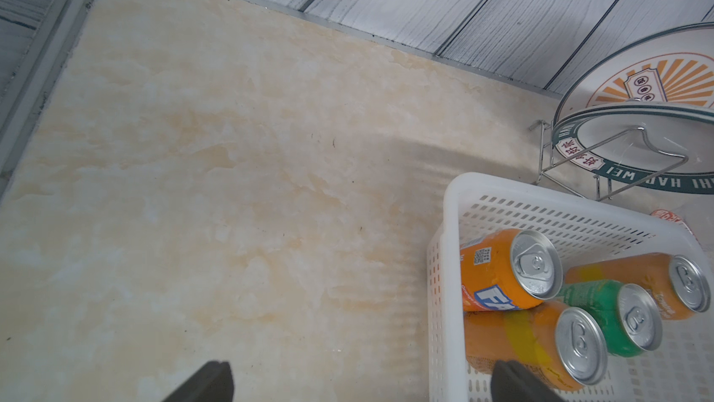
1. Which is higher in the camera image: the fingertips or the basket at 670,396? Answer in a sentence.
In the camera image, the fingertips appear higher than the basket at 670,396.
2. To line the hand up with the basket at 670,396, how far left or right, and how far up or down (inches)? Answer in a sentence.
For the TCP to aim directly at the basket, the required in-plane correction is 14.0 inches to the right and 9.1 inches down.
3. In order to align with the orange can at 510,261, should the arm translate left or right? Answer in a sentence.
Relative to the end effector, the orange can at 510,261 falls on the right.
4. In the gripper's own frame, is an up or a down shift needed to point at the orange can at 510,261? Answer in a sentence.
In the tool frame, the vertical direction toward the orange can at 510,261 is down.
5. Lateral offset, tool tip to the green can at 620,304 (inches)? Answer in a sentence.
Laterally, the green can at 620,304 lies away from the gripper tips by 9.3 inches to the right.
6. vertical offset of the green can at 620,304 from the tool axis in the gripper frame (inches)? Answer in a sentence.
The gripper's vertical error to the green can at 620,304, expressed in its own frame, is 3.8 inches down.
